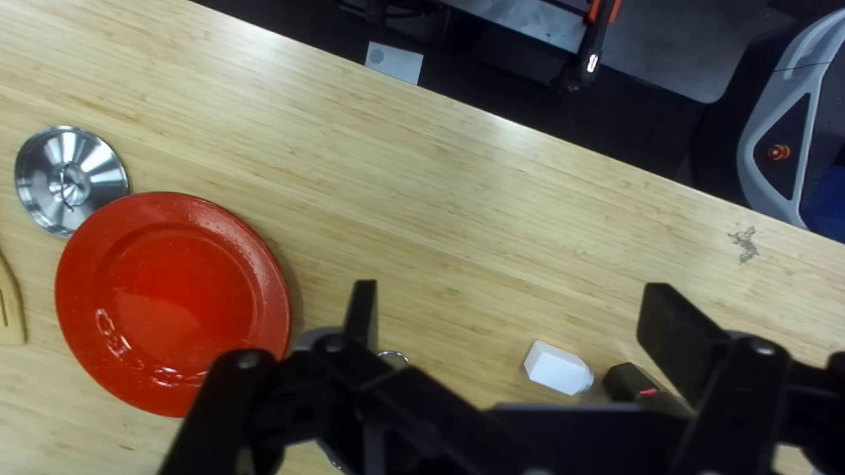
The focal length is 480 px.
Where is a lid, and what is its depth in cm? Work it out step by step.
Position in the image: (71, 180)
Endpoints: (36, 134), (92, 212)
Apparent size = √((92 - 36)² + (212 - 134)²) = 96 px
True size ≈ 9.5 cm
Depth = focal length × true size / apparent size = 480 × 9.5 / 96 = 47.5 cm
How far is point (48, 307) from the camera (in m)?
0.548
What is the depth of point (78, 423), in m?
0.584
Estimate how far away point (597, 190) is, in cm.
50.8
